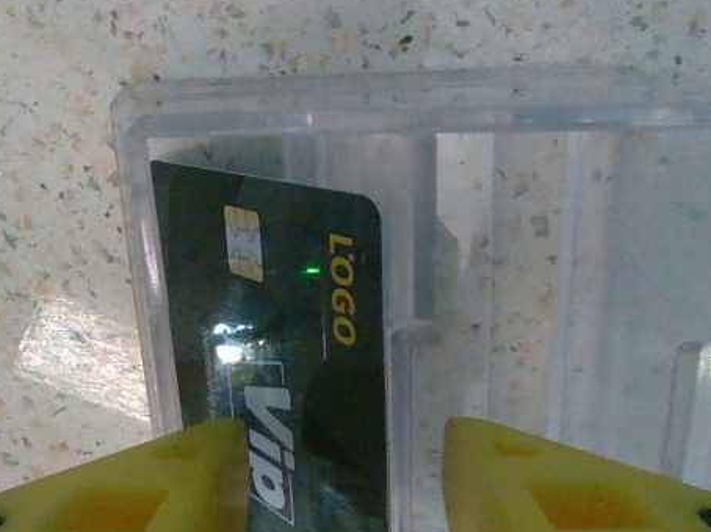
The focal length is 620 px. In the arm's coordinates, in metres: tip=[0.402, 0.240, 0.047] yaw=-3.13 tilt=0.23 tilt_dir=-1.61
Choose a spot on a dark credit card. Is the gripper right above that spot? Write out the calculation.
Dark credit card: at (285, 309)
Spot straight below the gripper: (342, 429)
Error right in the image ≈ -0.009 m
Error up in the image ≈ 0.018 m
Image right, in the arm's axes = (cos(yaw), sin(yaw)) = (cos(-3.13), sin(-3.13)) = (-1.000, -0.012)
Image up, in the arm's axes = (-sin(yaw), cos(yaw)) = (0.012, -1.000)
Move = error right × image right + error up × image up = -0.009 × (-1.000, -0.012) + 0.018 × (0.012, -1.000) = (0.009, -0.018) m
New position = tip + move = (0.402, 0.240) + (0.009, -0.018) = (0.411, 0.222) m
Distance to move = √(0.009² + (-0.018)²) = 0.02012 m
Lined up (within 0.02 m)? 0.02012 ≥ 0.02, so no
